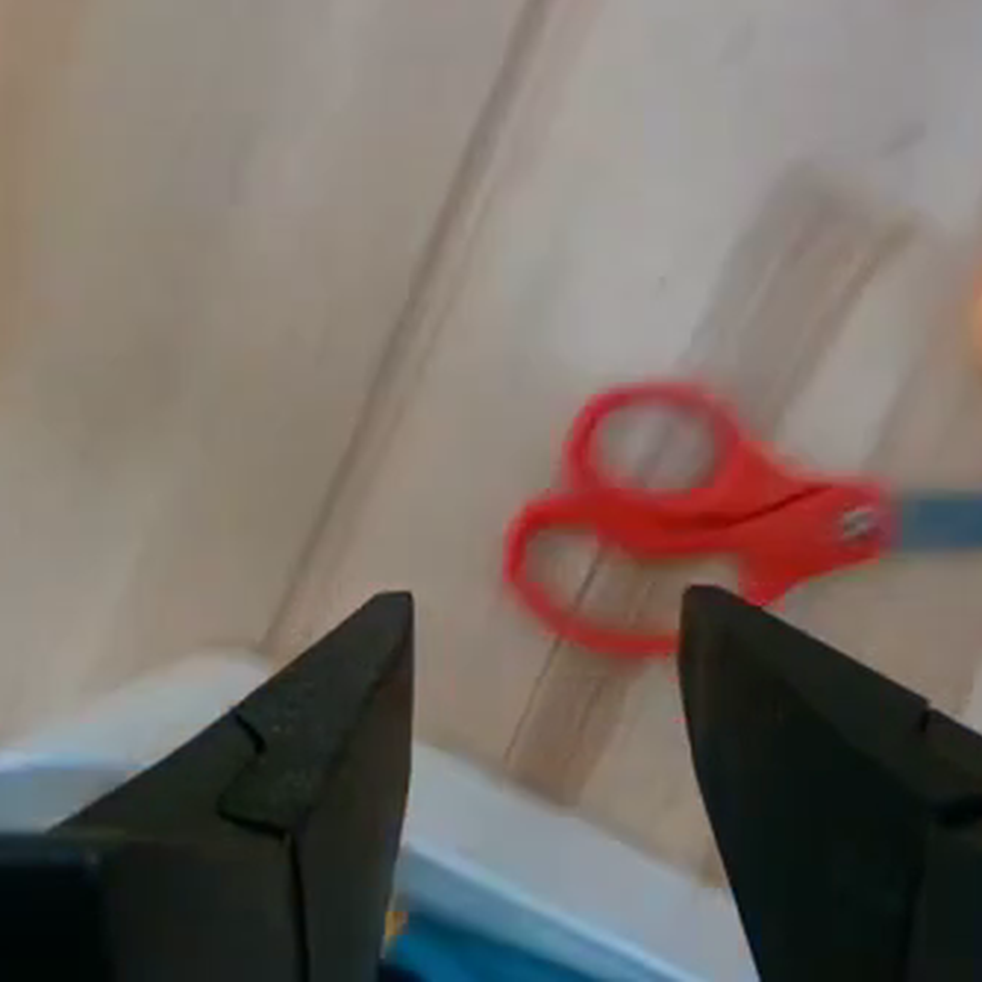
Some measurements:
the red scissors L-R distance from jaws (m; positive means right)	+0.06
the red scissors approach depth from the fingertips (m)	0.08
